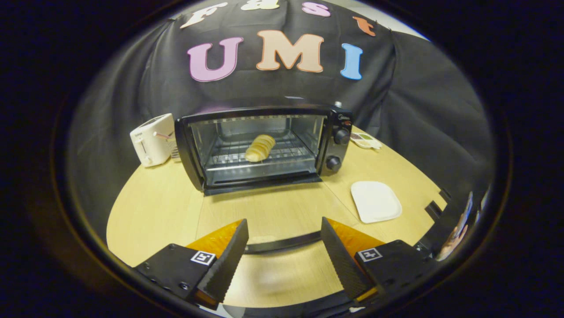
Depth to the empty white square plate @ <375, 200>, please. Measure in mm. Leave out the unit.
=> 298
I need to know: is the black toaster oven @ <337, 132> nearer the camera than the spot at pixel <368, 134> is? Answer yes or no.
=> yes
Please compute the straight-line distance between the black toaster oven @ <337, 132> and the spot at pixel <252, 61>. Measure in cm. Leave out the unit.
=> 60.4
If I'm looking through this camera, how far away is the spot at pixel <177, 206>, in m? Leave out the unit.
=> 0.254
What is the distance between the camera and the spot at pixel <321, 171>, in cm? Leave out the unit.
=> 34.4
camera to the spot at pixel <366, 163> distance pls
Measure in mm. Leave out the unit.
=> 450
